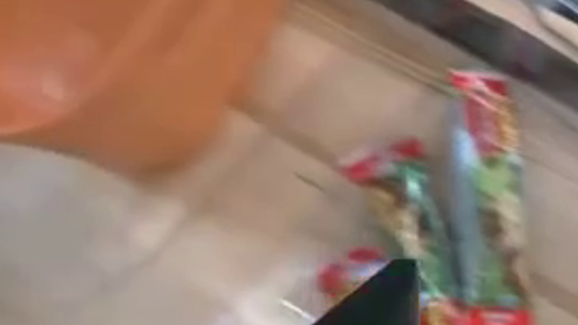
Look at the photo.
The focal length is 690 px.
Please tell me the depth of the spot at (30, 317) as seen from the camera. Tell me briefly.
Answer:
I'd estimate 40.8 centimetres.
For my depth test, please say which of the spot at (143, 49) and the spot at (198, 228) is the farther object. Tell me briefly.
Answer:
The spot at (198, 228) is the more distant one.
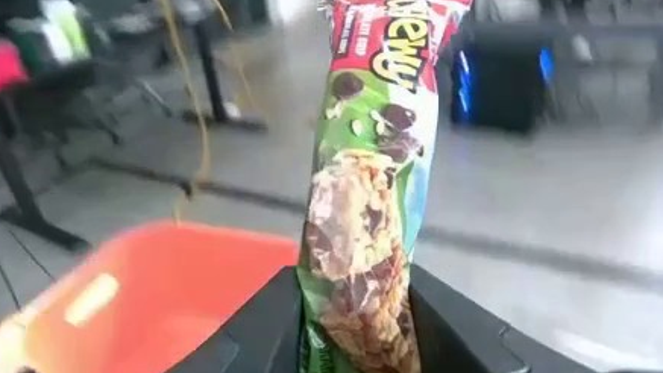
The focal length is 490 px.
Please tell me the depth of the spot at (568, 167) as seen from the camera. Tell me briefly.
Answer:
I'd estimate 233.4 centimetres.
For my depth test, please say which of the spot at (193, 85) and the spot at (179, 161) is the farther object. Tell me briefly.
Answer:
The spot at (193, 85) is the more distant one.
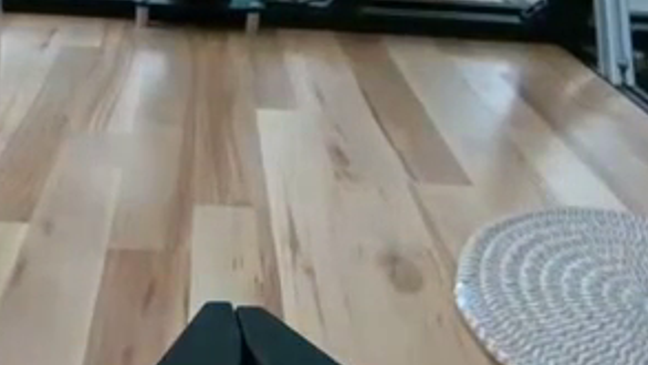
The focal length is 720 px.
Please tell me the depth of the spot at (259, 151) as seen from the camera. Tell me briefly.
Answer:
I'd estimate 48.0 centimetres.
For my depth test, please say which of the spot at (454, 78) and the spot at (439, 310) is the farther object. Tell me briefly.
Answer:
The spot at (454, 78) is the more distant one.
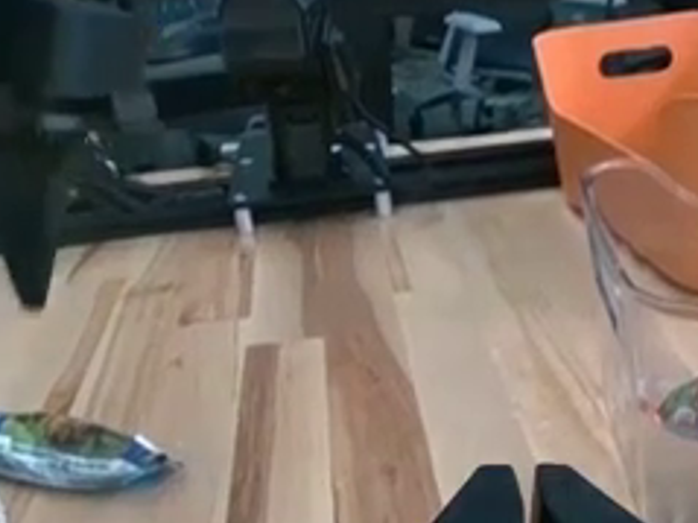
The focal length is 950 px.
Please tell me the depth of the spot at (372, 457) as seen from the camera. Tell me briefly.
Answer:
I'd estimate 41.6 centimetres.
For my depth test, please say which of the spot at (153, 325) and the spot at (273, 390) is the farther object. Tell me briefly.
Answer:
The spot at (153, 325) is the more distant one.
